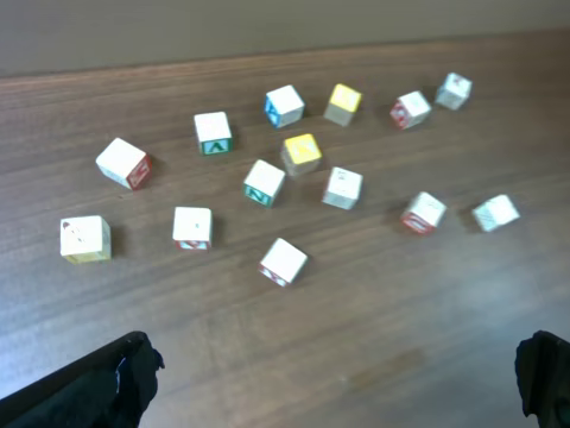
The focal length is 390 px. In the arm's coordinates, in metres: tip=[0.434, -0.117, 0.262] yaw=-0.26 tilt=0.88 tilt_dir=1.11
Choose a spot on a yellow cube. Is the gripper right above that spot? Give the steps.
Yellow cube: at (346, 96)
Where the gripper would land: (264, 369)
Offset right in the image ≈ 0.062 m
Offset up in the image ≈ 0.284 m
Image right, in the arm's axes = (cos(yaw), sin(yaw)) = (cos(-0.26), sin(-0.26)) = (0.966, -0.257)
Image up, in the arm's axes = (-sin(yaw), cos(yaw)) = (0.257, 0.966)
Move = offset right * image right + offset up * image up = 0.062 * (0.966, -0.257) + 0.284 * (0.257, 0.966) = (0.133, 0.258) m
Goal = tip + move = (0.434, -0.117) + (0.133, 0.258) = (0.567, 0.141) m
Length of the move = sqrt(0.133^2 + 0.258^2) = 0.290 m
Lined up (within 0.02 m)? 0.290 >= 0.02, so no
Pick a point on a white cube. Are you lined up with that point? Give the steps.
White cube: at (121, 161)
Where the gripper would land: (264, 369)
Offset right in the image ≈ -0.143 m
Offset up in the image ≈ 0.168 m
Image right, in the arm's axes = (cos(yaw), sin(yaw)) = (cos(-0.26), sin(-0.26)) = (0.966, -0.257)
Image up, in the arm's axes = (-sin(yaw), cos(yaw)) = (0.257, 0.966)
Move = offset right * image right + offset up * image up = -0.143 * (0.966, -0.257) + 0.168 * (0.257, 0.966) = (-0.095, 0.199) m
Goal = tip + move = (0.434, -0.117) + (-0.095, 0.199) = (0.339, 0.082) m
Length of the move = sqrt((-0.095)^2 + 0.199^2) = 0.221 m
Lined up (within 0.02 m)? 0.221 >= 0.02, so no
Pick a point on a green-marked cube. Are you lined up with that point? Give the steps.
Green-marked cube: at (211, 123)
Where the gripper would land: (264, 369)
Offset right in the image ≈ -0.074 m
Offset up in the image ≈ 0.223 m
Image right, in the arm's axes = (cos(yaw), sin(yaw)) = (cos(-0.26), sin(-0.26)) = (0.966, -0.257)
Image up, in the arm's axes = (-sin(yaw), cos(yaw)) = (0.257, 0.966)
Move = offset right * image right + offset up * image up = -0.074 * (0.966, -0.257) + 0.223 * (0.257, 0.966) = (-0.014, 0.234) m
Goal = tip + move = (0.434, -0.117) + (-0.014, 0.234) = (0.420, 0.117) m
Length of the move = sqrt((-0.014)^2 + 0.234^2) = 0.234 m
Lined up (within 0.02 m)? 0.234 >= 0.02, so no
